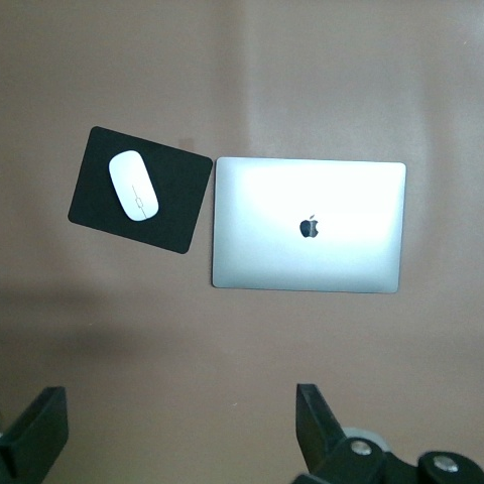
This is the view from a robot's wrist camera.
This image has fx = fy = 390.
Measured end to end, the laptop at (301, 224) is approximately 30.2 centimeters.
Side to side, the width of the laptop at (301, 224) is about 20.8 centimeters.
